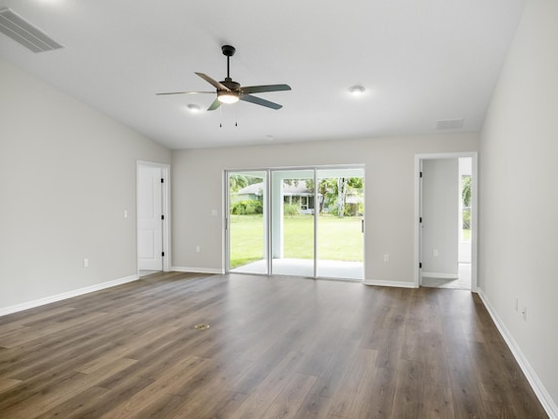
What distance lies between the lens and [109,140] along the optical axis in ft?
20.0

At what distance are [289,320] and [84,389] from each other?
7.31 ft

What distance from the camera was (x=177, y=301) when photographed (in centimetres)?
521

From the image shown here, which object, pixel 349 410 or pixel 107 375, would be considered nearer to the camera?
pixel 349 410

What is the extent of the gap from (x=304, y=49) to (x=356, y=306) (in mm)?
3179

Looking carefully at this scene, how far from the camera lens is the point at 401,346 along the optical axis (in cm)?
349

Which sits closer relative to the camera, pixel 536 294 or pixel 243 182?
pixel 536 294

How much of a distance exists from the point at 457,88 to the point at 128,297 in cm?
520

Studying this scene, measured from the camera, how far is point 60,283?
17.4ft

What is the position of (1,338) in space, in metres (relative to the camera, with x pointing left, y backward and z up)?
(2.75, -3.73, -1.28)

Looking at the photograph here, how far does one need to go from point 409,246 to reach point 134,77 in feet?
15.6

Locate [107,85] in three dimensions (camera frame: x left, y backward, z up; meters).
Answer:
(2.31, -5.06, 1.67)

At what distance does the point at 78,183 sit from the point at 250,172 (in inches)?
117

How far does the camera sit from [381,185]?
6.27m

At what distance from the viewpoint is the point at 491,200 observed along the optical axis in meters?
4.71

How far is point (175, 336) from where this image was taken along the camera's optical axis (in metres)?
3.78

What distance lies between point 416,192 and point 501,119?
212 centimetres

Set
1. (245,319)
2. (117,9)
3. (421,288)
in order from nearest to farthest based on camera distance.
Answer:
(117,9) → (245,319) → (421,288)

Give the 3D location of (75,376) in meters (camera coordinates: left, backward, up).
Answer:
(1.57, -2.90, -1.29)

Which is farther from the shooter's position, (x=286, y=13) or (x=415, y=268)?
(x=415, y=268)

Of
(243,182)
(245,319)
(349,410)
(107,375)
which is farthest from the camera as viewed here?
(243,182)

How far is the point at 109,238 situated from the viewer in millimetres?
6132

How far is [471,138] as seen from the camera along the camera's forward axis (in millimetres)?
5824
